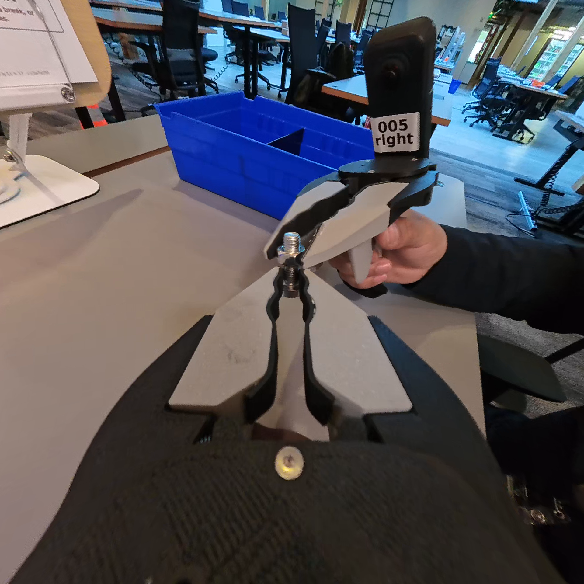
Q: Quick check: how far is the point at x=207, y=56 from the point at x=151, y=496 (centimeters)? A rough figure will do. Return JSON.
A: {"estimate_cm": 445}
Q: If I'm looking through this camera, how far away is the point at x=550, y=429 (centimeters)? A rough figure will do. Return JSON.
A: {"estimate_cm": 30}
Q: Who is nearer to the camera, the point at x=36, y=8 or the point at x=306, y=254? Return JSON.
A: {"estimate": "point at x=306, y=254"}
